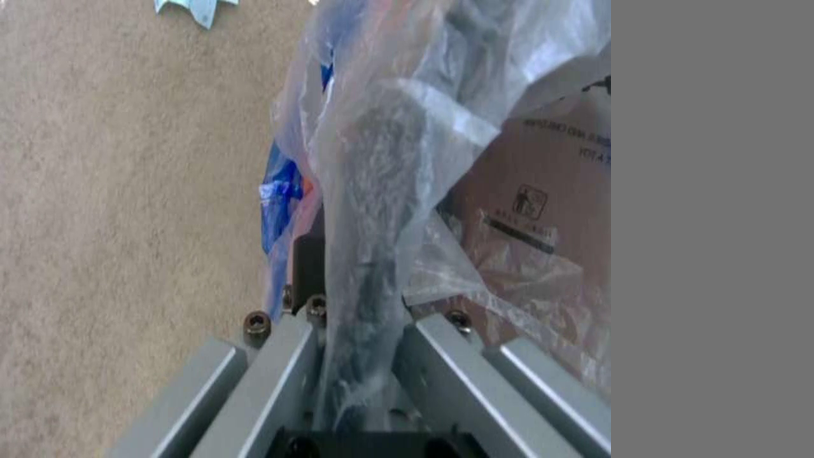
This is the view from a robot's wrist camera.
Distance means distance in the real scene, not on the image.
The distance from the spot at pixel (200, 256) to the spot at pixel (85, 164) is 6.9 inches.
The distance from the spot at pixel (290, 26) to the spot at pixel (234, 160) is 6.6 inches.
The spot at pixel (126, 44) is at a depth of 16.3 inches.
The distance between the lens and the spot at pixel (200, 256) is 15.9 inches.
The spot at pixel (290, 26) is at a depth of 17.4 inches.
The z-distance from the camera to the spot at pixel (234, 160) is 16.4 inches.
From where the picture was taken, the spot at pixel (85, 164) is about 15.8 inches away.
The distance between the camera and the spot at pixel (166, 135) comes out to 16.2 inches.
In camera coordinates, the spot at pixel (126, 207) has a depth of 15.8 inches.
